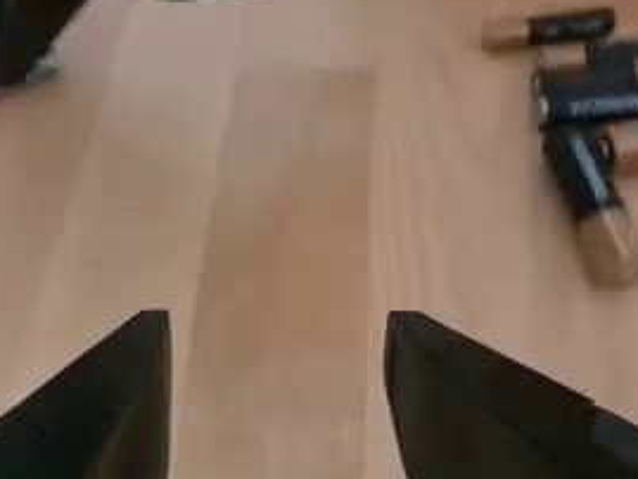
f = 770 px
The distance between the camera and the point at x=77, y=245 comes out to 227 mm.
Judging by eye, the point at x=304, y=411 is 198 mm from the camera.
In camera coordinates, the point at x=217, y=3 has a depth of 291 mm.
distance from the point at x=217, y=3 to the point at x=141, y=363 is roughly 233 mm
In terms of distance to the camera, between the point at x=276, y=228 and the point at x=141, y=363 the larger belongs to the point at x=276, y=228.
Of the two, the point at x=402, y=368 and the point at x=323, y=390, the one nearest the camera is the point at x=402, y=368.
